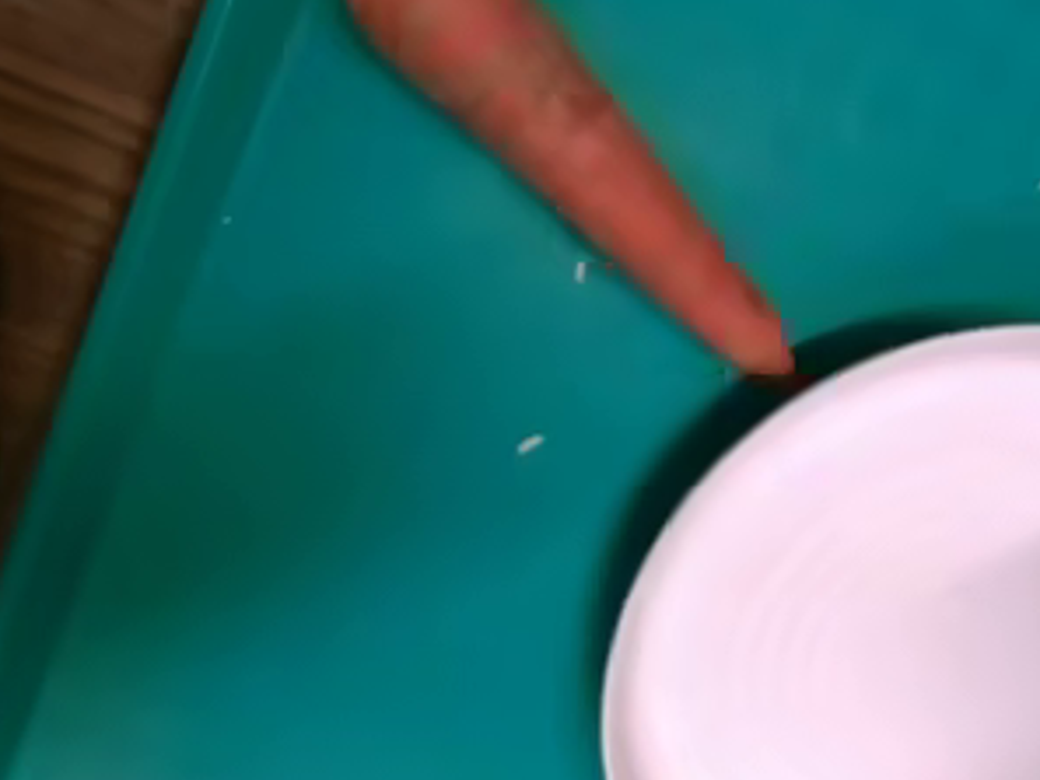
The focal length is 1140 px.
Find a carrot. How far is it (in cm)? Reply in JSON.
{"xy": [449, 15], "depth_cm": 21.8}
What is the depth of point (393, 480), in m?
0.27
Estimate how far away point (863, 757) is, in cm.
31.4
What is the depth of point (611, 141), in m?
0.23
